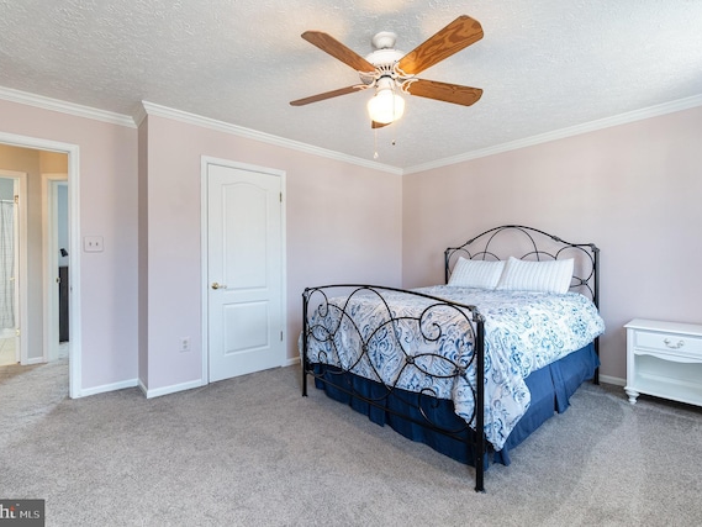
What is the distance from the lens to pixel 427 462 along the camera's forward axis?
79.0 inches

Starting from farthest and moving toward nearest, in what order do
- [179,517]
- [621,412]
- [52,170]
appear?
[52,170]
[621,412]
[179,517]

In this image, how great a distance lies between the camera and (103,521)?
5.20 feet

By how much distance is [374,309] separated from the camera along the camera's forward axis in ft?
7.96

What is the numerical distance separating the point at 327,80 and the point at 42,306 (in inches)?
153

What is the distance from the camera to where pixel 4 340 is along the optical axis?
4713 millimetres

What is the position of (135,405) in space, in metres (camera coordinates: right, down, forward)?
(-1.68, 1.10, 2.79)

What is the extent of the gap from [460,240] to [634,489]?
2.92m

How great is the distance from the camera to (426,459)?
203cm

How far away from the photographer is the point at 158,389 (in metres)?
2.98

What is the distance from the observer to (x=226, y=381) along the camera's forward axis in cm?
331

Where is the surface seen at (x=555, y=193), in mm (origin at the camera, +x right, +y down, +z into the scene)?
(2031, -698, 3525)

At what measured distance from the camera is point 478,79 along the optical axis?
248 centimetres

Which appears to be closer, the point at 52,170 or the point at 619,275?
the point at 619,275

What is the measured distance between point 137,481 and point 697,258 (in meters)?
4.08

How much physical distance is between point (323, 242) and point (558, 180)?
2.51m

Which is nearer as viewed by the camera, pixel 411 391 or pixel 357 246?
pixel 411 391

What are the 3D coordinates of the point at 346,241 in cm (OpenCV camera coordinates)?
(-6, -27, 439)

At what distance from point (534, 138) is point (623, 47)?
1533mm

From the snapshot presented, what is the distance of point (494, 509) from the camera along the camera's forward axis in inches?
64.3

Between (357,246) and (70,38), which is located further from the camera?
(357,246)

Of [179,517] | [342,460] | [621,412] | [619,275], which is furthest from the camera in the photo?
[619,275]

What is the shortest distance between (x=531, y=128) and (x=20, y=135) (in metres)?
4.26
